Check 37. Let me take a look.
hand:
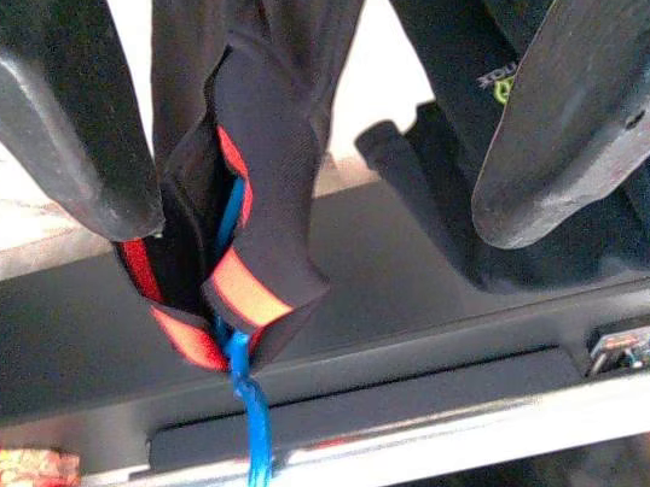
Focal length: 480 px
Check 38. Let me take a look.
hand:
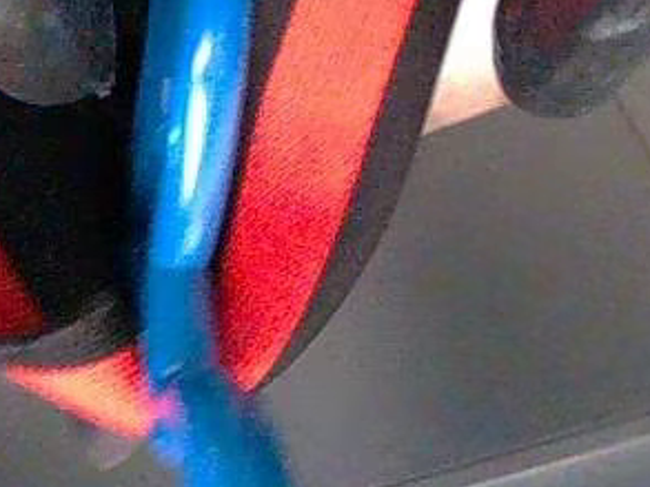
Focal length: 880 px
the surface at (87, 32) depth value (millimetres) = 87
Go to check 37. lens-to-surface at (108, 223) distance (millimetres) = 83
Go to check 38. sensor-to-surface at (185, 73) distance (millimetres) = 93
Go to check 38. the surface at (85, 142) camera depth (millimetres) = 105
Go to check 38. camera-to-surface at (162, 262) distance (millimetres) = 100
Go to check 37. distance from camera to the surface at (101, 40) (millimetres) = 69
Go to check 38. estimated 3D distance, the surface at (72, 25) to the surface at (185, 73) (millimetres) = 15
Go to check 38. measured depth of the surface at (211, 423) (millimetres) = 99
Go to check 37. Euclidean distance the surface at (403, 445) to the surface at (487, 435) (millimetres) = 26
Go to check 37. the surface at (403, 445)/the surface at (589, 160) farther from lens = surface at (403, 445)
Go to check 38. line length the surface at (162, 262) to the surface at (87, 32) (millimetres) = 27
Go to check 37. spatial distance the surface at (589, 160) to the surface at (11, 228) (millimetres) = 1301
